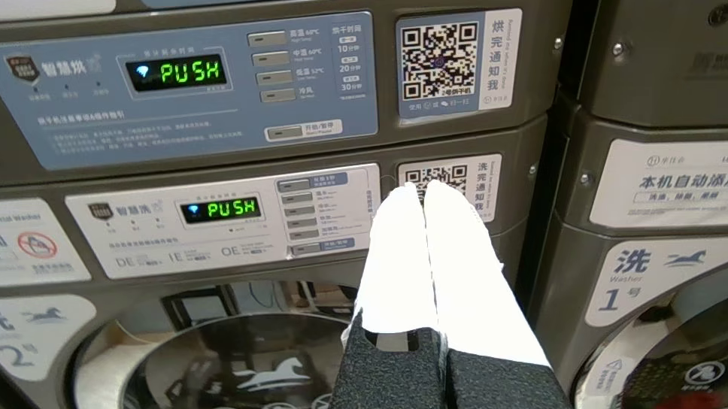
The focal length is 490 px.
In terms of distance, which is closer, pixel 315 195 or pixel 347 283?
pixel 315 195

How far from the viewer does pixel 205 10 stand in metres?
0.351

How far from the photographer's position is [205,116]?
399 mm

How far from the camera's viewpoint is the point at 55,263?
0.486 metres

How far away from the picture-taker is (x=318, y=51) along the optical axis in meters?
0.376

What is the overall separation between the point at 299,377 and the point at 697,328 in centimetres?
53.8

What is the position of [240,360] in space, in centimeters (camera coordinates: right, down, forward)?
(-15.9, 20.2, 63.5)

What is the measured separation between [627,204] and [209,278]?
17.27 inches

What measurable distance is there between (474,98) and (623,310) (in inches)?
14.26

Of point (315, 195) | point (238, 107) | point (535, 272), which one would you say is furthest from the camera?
point (535, 272)

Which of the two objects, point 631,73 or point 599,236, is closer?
point 631,73

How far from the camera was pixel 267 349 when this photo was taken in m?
0.627

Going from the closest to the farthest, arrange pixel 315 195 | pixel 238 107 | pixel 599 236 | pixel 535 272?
1. pixel 238 107
2. pixel 315 195
3. pixel 599 236
4. pixel 535 272

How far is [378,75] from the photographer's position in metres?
0.396

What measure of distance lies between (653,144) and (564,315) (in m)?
0.263

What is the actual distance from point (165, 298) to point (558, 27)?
1.551 ft

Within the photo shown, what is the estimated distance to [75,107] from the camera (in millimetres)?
386

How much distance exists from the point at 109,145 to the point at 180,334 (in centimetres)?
26.9

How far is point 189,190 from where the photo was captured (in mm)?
443

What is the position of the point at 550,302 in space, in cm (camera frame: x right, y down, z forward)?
(24.1, 12.6, 61.9)

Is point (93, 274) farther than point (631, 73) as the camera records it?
Yes

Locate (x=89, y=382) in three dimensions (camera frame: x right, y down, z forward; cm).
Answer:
(-34.7, 22.5, 62.4)

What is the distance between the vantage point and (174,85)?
0.381 m
